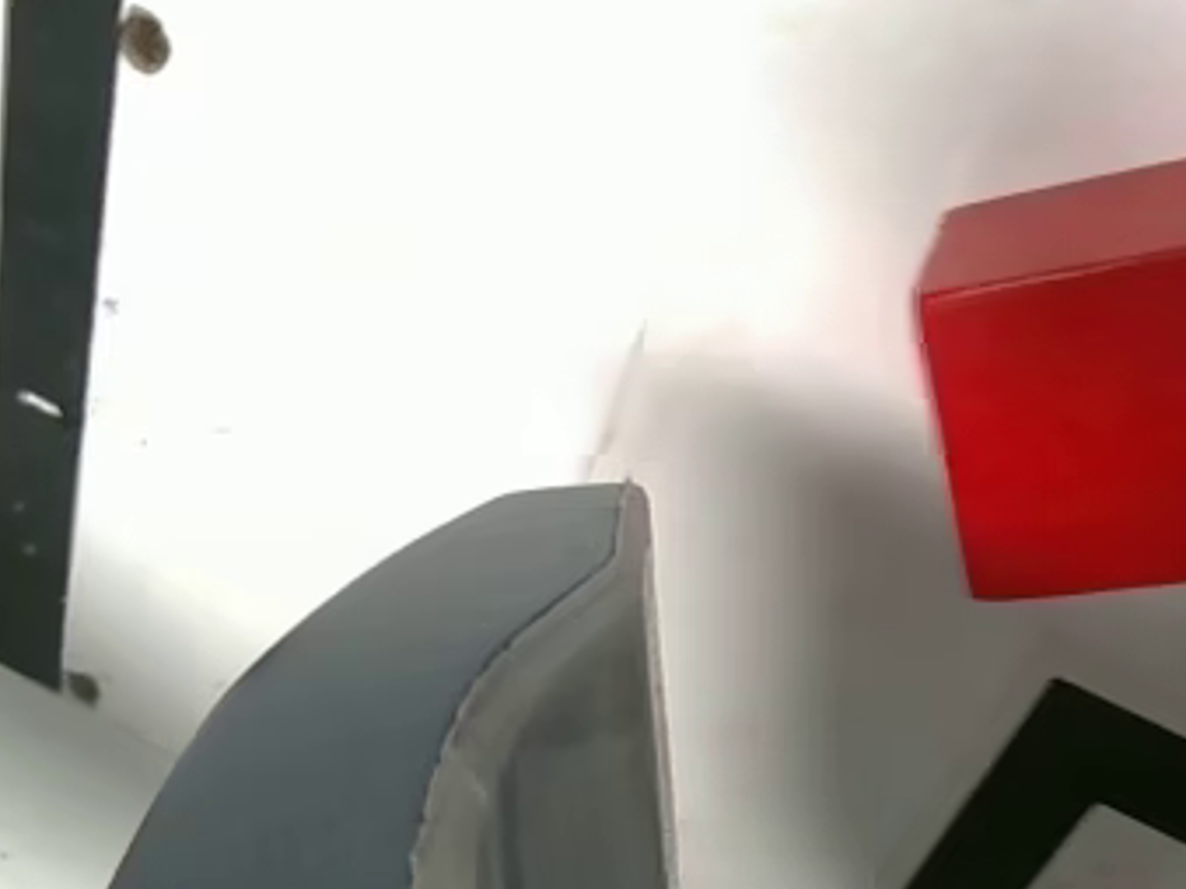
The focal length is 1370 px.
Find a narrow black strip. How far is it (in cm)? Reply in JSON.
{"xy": [54, 313], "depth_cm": 23.6}
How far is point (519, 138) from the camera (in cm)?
19.5
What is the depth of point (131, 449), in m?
0.25
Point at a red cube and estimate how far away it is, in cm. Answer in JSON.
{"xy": [1124, 369], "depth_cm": 14.6}
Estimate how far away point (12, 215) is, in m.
0.23
